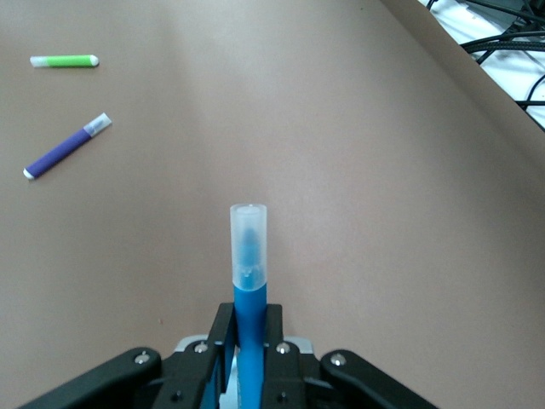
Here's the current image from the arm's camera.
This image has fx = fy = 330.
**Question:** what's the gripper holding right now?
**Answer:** a blue marker

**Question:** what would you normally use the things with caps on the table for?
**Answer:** drawing or colouring

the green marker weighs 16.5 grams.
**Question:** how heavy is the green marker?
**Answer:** 16.5 grams

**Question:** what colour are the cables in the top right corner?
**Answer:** the cables are black.

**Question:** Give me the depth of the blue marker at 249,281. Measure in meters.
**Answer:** About 0.139 m.

